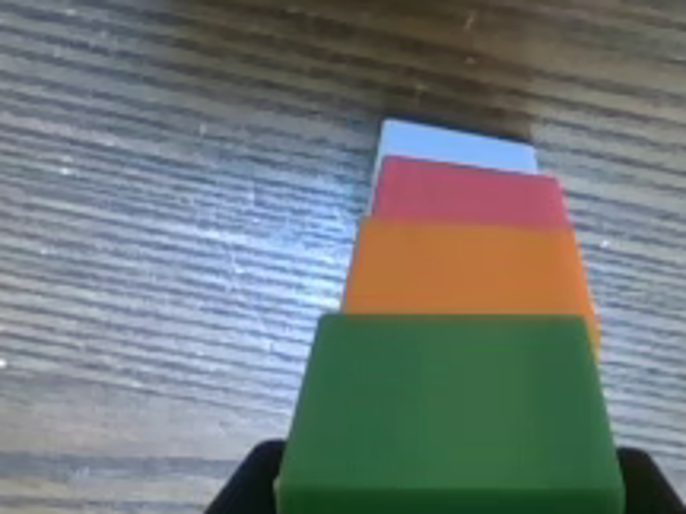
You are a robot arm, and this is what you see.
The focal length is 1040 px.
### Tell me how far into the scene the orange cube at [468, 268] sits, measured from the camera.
approximately 11.7 cm

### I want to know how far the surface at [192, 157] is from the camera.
approximately 17.8 cm

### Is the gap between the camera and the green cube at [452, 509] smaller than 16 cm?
yes

